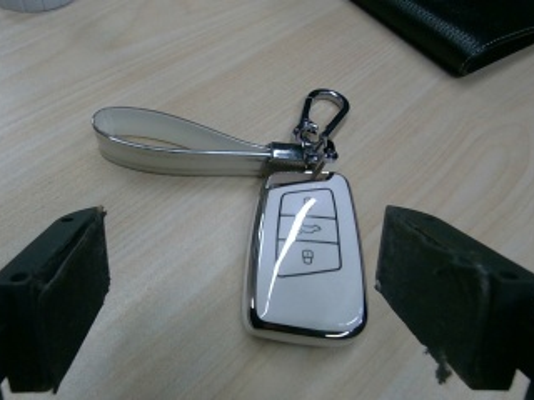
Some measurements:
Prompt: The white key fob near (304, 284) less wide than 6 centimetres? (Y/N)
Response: Y

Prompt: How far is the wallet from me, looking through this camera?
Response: I'd say 20.2 centimetres.

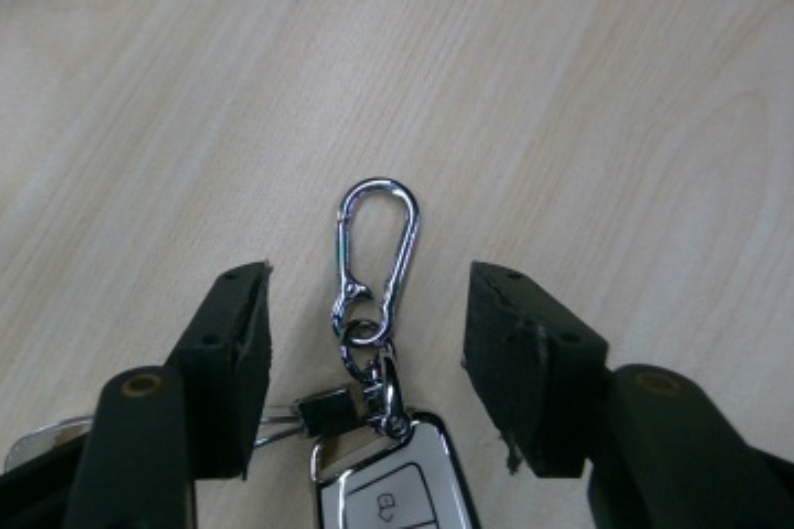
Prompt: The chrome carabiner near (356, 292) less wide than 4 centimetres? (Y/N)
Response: Y

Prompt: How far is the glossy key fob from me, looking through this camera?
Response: I'd say 11.0 centimetres.

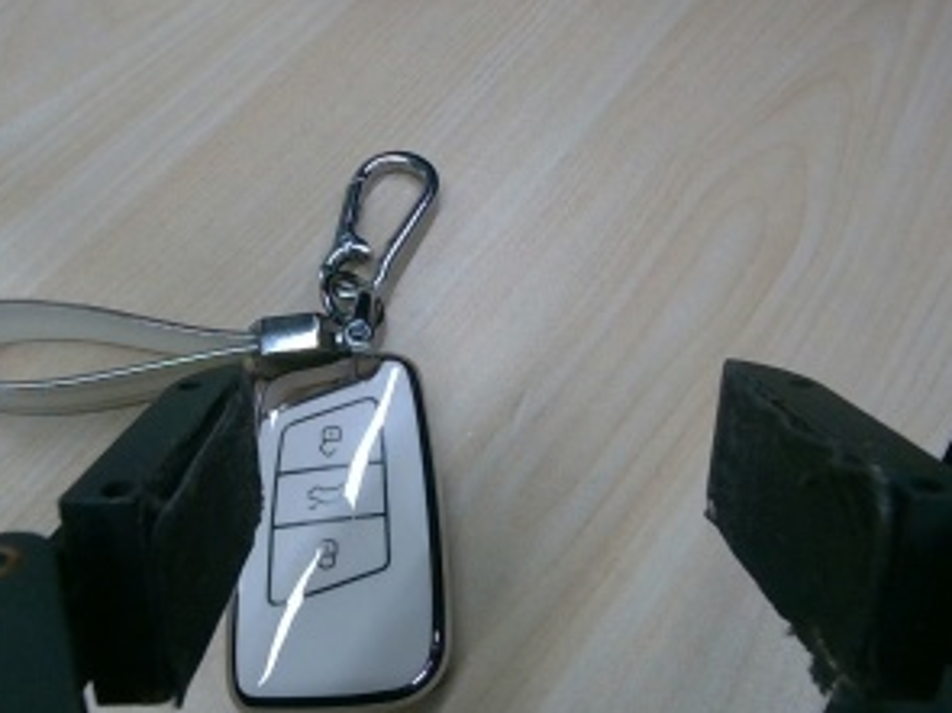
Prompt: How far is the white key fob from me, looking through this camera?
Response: I'd say 12.4 centimetres.

